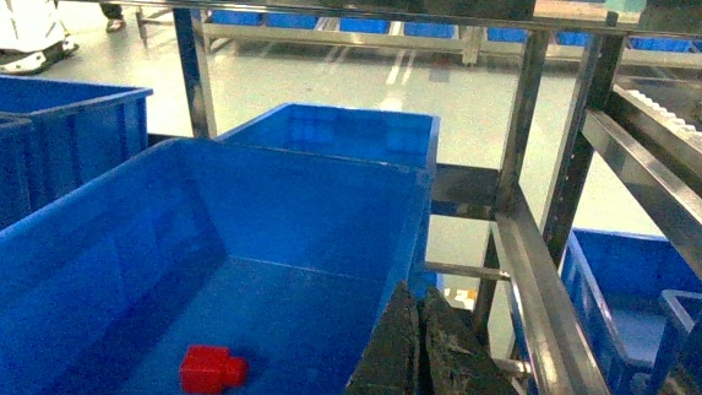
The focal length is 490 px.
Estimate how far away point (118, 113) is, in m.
0.995
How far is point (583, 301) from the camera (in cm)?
104.5
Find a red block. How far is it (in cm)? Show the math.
Location: (211, 369)
Edge pixels: (180, 368), (246, 373)
Apparent size = √((246 - 180)² + (373 - 368)²) = 66 px
Physical size ≈ 6.0 cm
Distance = focal length × physical size / apparent size = 490 × 6.0 / 66 = 44.5 cm
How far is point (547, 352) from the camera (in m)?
0.583
